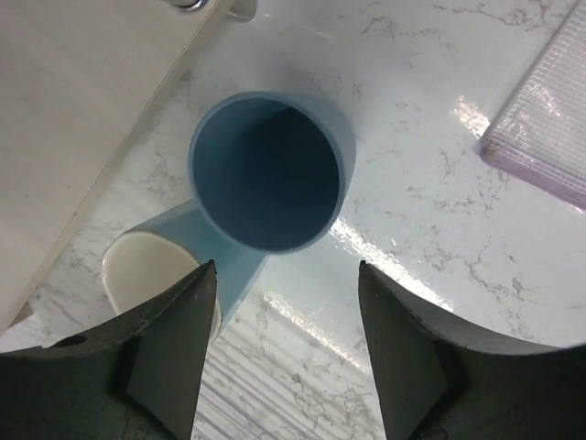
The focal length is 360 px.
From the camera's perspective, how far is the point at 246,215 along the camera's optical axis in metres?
0.200

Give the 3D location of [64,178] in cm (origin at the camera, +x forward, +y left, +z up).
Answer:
(26.2, 16.7, 3.1)

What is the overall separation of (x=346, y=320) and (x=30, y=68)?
298 millimetres

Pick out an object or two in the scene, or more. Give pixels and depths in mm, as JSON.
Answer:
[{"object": "light-blue cup", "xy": [270, 175], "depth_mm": 242}]

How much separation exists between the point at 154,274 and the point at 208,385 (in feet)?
0.792

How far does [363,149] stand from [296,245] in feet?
0.357

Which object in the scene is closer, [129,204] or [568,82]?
[568,82]

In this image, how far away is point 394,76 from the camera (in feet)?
0.744

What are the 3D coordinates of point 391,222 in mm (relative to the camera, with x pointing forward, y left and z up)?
(263, -74, -1)

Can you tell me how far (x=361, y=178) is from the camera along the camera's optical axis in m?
0.258

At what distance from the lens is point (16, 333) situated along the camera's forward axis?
490 millimetres

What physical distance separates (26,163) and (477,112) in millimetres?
321

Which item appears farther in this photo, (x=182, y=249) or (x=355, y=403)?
(x=355, y=403)

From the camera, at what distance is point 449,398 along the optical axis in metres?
0.065

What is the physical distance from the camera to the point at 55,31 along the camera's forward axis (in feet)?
0.715

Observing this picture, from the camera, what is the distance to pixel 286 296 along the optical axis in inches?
12.55

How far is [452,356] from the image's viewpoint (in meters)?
0.063

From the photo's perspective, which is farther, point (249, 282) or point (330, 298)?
point (330, 298)
